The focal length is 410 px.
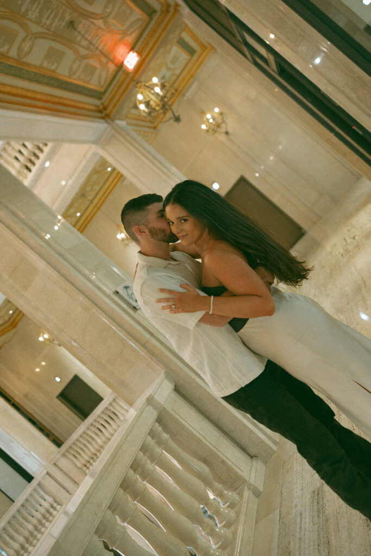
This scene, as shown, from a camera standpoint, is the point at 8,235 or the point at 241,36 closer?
the point at 8,235

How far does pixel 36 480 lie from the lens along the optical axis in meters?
5.74

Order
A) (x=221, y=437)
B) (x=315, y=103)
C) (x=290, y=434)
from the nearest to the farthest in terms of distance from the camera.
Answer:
(x=290, y=434), (x=221, y=437), (x=315, y=103)

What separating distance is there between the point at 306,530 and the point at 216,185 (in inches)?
272

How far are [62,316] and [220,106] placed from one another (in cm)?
599

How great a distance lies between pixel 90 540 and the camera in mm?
2037

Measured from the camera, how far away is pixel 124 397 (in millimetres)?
3494

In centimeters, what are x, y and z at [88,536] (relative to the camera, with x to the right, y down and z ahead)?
(-48, 127, 203)

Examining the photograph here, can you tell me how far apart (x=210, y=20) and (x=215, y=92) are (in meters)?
2.48

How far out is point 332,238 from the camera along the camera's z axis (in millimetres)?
6133

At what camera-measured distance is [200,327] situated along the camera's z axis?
1723mm

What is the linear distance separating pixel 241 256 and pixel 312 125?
4.66m

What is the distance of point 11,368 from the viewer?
8664 millimetres

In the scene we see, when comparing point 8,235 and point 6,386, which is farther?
point 6,386

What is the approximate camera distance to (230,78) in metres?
7.70

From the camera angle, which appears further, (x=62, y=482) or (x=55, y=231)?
(x=62, y=482)

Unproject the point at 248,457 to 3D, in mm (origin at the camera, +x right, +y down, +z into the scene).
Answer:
(493, 1408, 3234)

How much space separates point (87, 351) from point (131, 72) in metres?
4.92

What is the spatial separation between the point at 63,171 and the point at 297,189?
4.19m

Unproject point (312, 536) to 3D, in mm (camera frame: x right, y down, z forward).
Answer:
(655, 1333, 2131)

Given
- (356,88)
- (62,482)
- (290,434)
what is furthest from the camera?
(62,482)

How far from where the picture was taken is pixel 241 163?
8.14 m

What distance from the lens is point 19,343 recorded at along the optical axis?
875 centimetres
